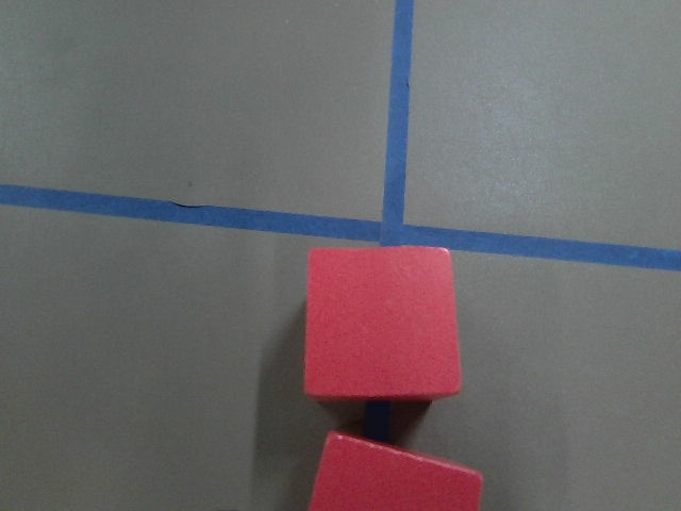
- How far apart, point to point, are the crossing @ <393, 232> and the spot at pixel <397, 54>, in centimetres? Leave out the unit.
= 9.9
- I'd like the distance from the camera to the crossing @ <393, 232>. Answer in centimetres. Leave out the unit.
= 22.7
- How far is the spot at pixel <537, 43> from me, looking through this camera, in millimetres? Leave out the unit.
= 259
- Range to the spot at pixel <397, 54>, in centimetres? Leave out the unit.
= 25.7
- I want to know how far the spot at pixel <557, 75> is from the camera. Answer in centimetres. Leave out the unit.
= 25.3
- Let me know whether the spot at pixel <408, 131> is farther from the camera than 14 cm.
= yep
